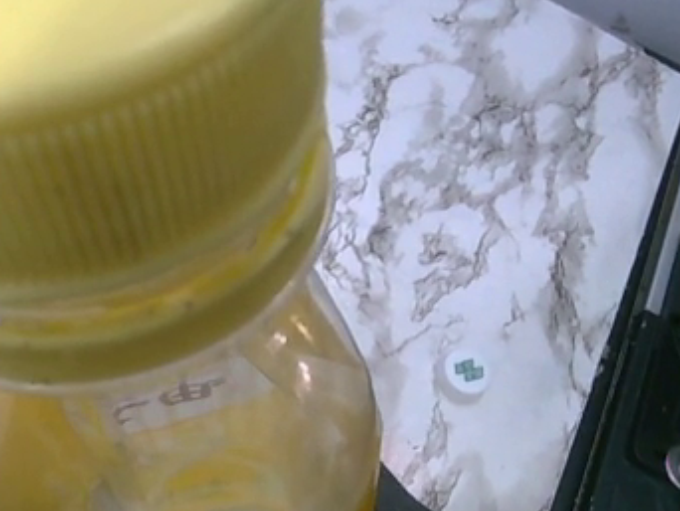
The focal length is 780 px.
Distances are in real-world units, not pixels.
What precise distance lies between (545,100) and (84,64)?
1.968 feet

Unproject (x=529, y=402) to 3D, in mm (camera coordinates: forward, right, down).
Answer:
(468, 112, 88)

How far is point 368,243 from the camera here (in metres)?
0.493

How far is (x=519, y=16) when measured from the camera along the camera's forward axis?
65.2cm

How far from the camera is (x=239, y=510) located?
7.4cm

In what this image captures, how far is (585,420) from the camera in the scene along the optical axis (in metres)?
0.473

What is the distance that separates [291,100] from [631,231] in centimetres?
55.2

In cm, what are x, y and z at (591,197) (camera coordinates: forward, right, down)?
(57.0, 17.4, -3.9)

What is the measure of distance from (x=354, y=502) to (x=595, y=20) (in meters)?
0.717

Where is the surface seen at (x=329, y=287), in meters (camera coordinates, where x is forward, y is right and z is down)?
(0.468, -0.007, 0.019)

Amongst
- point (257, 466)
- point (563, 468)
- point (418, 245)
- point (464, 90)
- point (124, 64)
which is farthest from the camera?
point (464, 90)

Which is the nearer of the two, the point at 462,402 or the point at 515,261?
the point at 462,402

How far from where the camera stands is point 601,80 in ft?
2.097

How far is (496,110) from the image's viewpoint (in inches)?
23.16

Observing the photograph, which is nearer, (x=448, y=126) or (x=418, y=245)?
(x=418, y=245)

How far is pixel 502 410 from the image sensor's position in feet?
1.505

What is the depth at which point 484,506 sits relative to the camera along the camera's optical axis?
0.424 metres

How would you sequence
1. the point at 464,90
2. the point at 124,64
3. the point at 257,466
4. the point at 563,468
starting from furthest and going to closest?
1. the point at 464,90
2. the point at 563,468
3. the point at 257,466
4. the point at 124,64

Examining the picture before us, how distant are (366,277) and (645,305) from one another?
7.56 inches

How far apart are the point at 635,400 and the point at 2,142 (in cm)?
49.6

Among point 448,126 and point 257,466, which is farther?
point 448,126

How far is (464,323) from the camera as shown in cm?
48.3
